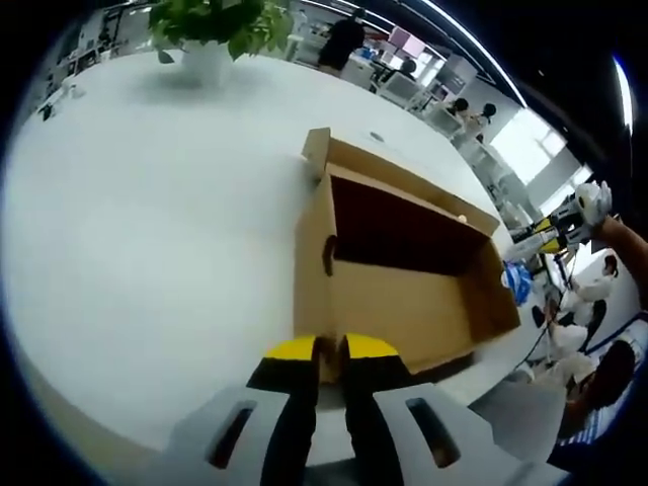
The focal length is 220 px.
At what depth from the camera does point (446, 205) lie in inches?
15.04

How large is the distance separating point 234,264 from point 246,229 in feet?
0.140

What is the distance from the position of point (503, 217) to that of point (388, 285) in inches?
105.31

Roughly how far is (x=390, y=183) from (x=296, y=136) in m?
0.189

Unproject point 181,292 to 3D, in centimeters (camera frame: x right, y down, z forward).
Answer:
(-13.1, 4.4, 14.9)

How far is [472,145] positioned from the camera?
3.160 m

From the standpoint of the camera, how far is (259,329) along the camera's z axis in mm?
165

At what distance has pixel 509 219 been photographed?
186.7 centimetres

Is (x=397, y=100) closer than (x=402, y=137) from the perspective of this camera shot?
No

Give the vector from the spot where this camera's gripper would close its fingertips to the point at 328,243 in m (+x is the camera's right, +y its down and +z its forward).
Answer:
(0.000, -0.049, 0.007)

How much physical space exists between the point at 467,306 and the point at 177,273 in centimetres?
39.1

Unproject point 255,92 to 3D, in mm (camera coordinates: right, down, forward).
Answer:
(-183, -357, 398)

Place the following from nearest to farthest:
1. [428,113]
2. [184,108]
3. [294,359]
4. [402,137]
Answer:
[294,359] → [184,108] → [402,137] → [428,113]

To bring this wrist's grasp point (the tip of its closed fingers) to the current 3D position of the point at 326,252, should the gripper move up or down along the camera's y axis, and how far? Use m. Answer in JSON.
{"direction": "up", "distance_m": 0.044}

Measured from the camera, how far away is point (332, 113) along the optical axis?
0.476 metres

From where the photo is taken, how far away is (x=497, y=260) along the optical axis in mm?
258

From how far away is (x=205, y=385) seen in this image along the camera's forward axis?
119mm

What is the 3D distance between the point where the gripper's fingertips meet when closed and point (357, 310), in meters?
0.091

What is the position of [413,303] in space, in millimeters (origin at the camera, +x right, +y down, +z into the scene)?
(102, 77, 245)

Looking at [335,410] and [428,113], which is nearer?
[335,410]

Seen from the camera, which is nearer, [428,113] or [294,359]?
[294,359]

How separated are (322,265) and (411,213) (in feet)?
0.410

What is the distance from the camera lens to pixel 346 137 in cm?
42.6

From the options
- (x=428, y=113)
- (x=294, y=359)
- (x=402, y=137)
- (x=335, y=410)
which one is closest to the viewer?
(x=294, y=359)

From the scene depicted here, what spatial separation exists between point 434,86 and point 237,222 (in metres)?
4.031

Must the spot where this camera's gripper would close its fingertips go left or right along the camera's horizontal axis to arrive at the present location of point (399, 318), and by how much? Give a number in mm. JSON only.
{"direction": "right", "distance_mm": 79}

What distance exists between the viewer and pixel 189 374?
0.385 feet
